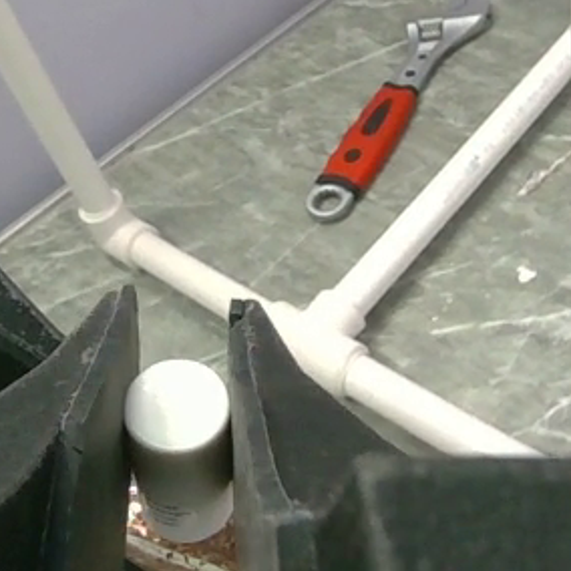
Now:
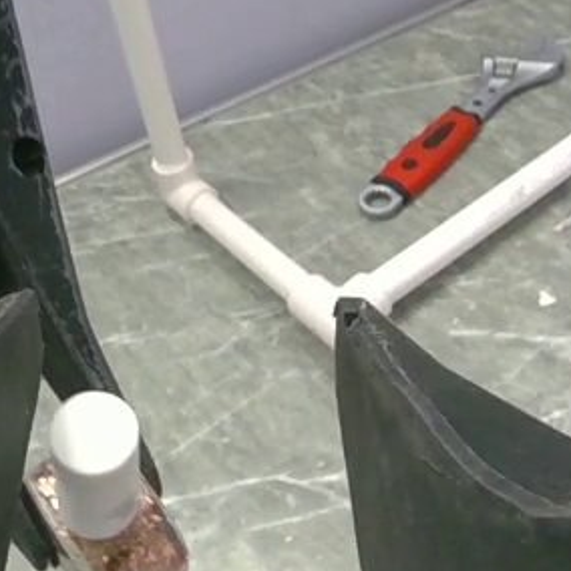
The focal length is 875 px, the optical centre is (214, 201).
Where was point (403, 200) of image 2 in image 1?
[353, 195]
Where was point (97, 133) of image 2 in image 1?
[13, 190]
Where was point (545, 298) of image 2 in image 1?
[525, 274]
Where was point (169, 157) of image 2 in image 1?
[95, 204]
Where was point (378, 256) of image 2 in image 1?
[340, 263]
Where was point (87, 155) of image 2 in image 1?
[10, 215]
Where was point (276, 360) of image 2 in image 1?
hidden
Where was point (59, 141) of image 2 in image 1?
out of view
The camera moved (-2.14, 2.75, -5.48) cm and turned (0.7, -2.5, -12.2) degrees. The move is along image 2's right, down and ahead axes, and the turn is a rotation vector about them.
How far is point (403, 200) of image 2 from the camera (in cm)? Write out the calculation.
In image 1: (353, 195)
Lens distortion: small
Without the rotation = (353, 195) rotated by (-0.7, 2.5, 12.2) degrees = (389, 239)
Disparity in y = 239 - 200 = 39 px
Pixels from centre = 239 - 201 = 38 px
Depth = (focal length * move down - pixels from centre * move ahead) / disparity = (875 * 2.75 - 38 * (-5.48)) / 39 = (2406.25 - (-208.24)) / 39 = 2614.49 / 39 = 67.0 cm
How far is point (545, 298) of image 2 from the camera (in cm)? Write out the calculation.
In image 1: (525, 274)
Lens distortion: small
Without the rotation = (525, 274) rotated by (-0.7, 2.5, 12.2) degrees = (545, 355)
Disparity in y = 355 - 298 = 57 px
Pixels from centre = 355 - 201 = 154 px
Depth = (focal length * move down - pixels from centre * move ahead) / disparity = (875 * 2.75 - 154 * (-5.48)) / 57 = (2406.25 - (-843.92)) / 57 = 3250.17 / 57 = 57.0 cm
